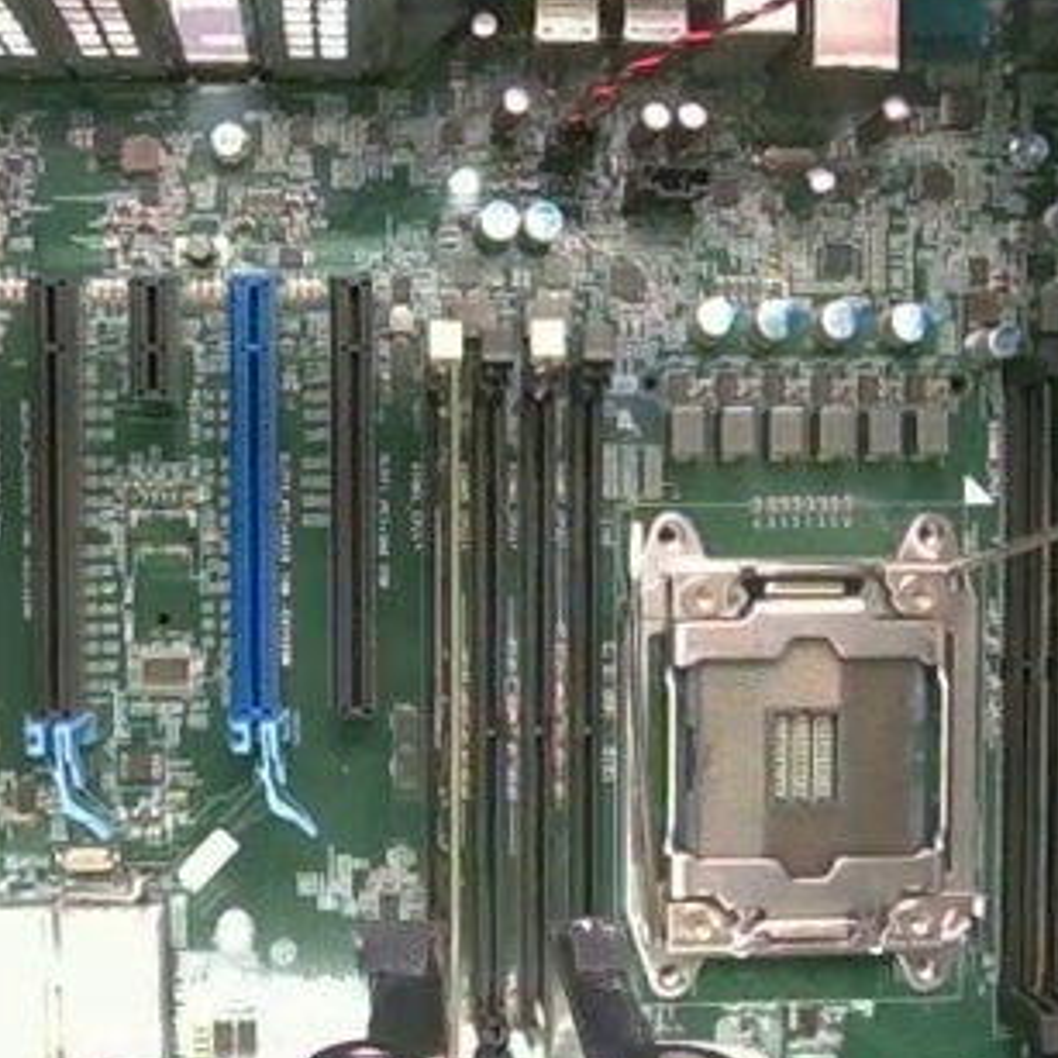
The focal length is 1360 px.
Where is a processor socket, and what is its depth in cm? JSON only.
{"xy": [801, 697], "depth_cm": 28.6}
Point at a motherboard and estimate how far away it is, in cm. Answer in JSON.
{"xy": [432, 473], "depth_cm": 28.4}
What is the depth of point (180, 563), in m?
0.28
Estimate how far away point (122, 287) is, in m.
0.28
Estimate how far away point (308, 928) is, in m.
0.28
